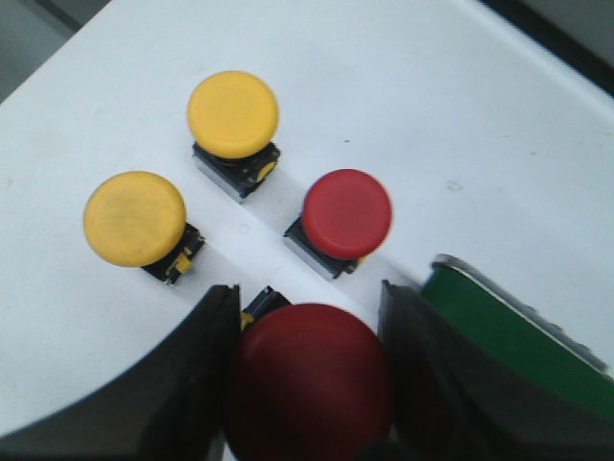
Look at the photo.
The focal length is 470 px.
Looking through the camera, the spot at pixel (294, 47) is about 29.3 centimeters away.
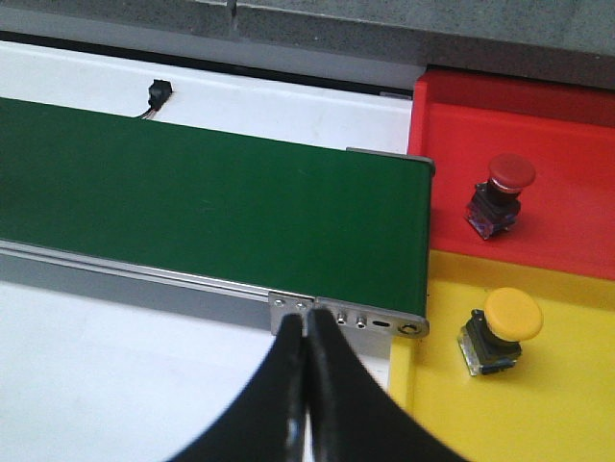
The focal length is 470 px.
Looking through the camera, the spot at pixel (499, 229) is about 43.5 centimeters away.
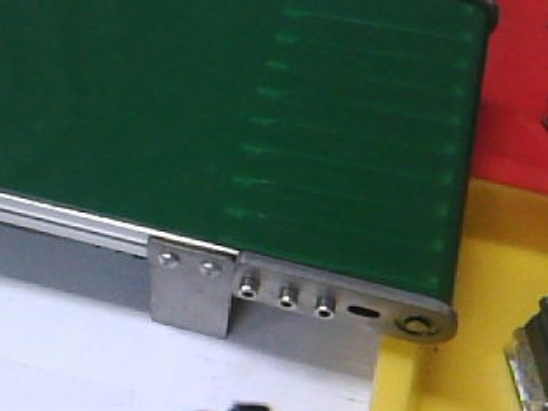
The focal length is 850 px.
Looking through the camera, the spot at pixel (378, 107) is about 34.1 centimeters away.
